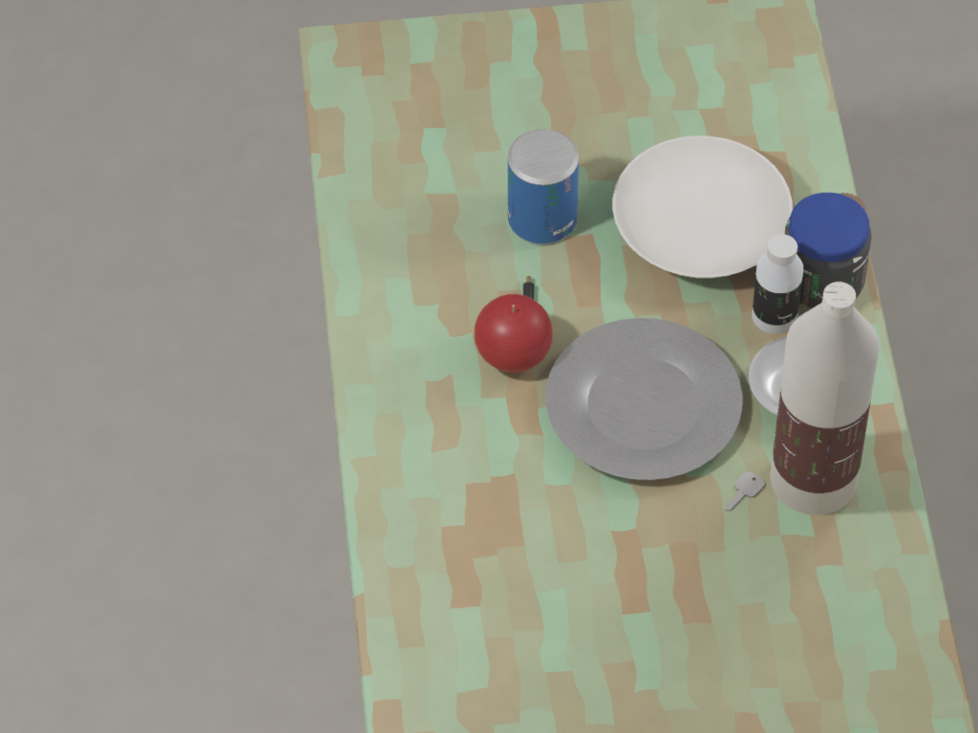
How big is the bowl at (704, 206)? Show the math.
True size ≈ 18.9 cm
Opposite edges: (613, 206), (792, 206)
Size in the image = 792 - 613 = 179 px
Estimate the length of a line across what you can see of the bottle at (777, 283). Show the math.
True size ≈ 4.6 cm
Opposite edges: (756, 281), (800, 286)
Size in the image = √((800 - 756)² + (286 - 281)²) = 44 px
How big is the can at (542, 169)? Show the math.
True size ≈ 12.5 cm
Opposite edges: (542, 129), (542, 243)
Size in the image = 243 - 129 = 114 px
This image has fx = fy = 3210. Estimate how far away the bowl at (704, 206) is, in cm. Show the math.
Distance = focal length · true size / size in the image = 3210 · 18.9 / 179 = 338.9 cm
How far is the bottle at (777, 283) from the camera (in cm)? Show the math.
Distance = focal length · true size / size in the image = 3210 · 4.6 / 44 = 335.6 cm
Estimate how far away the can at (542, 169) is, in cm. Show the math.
Distance = focal length · true size / size in the image = 3210 · 12.5 / 114 = 352.0 cm
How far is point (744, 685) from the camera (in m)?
3.093
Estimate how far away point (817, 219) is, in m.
3.298
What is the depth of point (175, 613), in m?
4.098
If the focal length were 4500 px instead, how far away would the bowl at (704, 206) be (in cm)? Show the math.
Distance = focal length · true size / size in the image = 4500 · 18.9 / 179 = 475.1 cm
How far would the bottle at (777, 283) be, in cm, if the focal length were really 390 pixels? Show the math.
Distance = focal length · true size / size in the image = 390 · 4.6 / 44 = 40.8 cm
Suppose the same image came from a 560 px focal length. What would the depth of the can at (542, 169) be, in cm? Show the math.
Distance = focal length · true size / size in the image = 560 · 12.5 / 114 = 61.4 cm
